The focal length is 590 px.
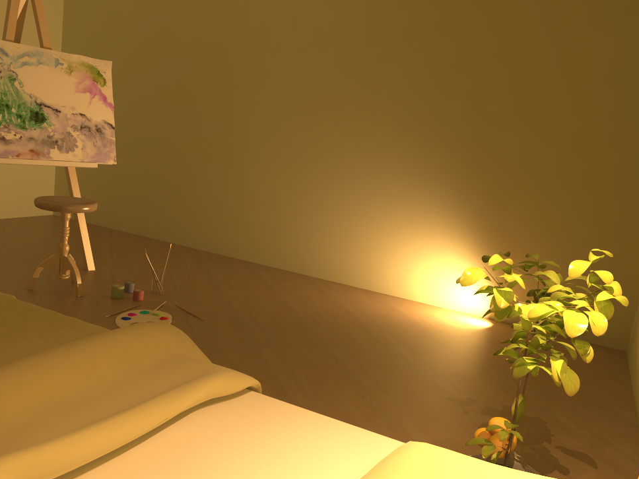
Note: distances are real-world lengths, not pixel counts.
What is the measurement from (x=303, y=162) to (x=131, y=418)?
11.6 ft

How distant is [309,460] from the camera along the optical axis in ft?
4.41

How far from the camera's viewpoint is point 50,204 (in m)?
3.31

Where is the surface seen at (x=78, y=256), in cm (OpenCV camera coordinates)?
(-180, 13, 438)

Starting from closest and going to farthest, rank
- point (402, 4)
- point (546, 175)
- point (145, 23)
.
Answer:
point (546, 175)
point (402, 4)
point (145, 23)

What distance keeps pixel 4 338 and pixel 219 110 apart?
138 inches

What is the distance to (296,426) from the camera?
1.49 metres

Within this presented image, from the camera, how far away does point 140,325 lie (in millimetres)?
1774

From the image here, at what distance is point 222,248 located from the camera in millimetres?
5055

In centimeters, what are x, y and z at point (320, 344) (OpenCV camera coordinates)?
(1, 57, 320)

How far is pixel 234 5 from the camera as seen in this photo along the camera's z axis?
4.75m

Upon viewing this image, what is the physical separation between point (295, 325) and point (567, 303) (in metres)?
2.20

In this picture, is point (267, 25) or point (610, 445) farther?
point (267, 25)

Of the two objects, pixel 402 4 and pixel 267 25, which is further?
pixel 267 25

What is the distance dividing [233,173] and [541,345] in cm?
372

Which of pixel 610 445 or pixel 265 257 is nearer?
pixel 610 445

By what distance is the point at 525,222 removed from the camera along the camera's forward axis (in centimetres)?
398

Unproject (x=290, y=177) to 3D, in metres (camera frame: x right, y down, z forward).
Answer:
(-0.24, -0.50, 4.70)

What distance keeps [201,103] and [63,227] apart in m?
1.93

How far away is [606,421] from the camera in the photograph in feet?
8.84

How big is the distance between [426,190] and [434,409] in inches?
79.2

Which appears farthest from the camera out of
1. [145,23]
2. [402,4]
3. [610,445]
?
[145,23]

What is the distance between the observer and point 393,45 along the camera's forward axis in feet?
13.9
